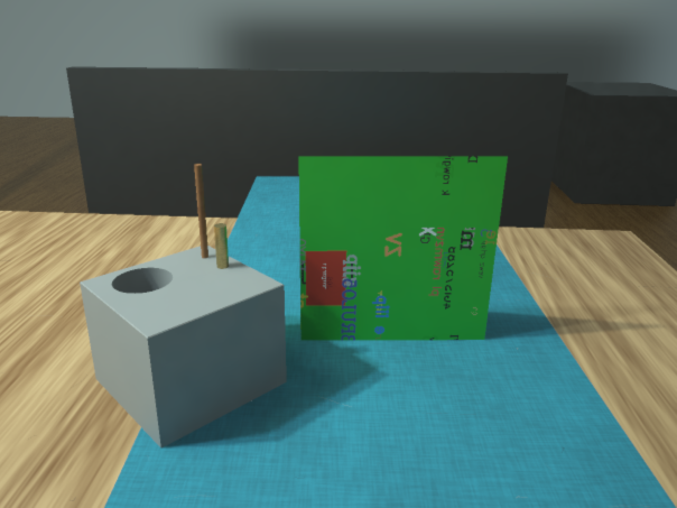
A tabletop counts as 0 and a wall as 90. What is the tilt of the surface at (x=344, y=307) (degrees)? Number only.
90
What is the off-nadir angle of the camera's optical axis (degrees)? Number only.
67
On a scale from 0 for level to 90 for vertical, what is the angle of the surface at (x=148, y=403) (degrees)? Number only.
90
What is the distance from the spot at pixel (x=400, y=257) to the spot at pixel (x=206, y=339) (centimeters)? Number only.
13.6
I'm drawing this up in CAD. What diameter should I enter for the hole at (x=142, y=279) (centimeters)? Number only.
3.3
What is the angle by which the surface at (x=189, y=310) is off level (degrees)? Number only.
0
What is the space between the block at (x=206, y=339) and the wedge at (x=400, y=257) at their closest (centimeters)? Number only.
3.7
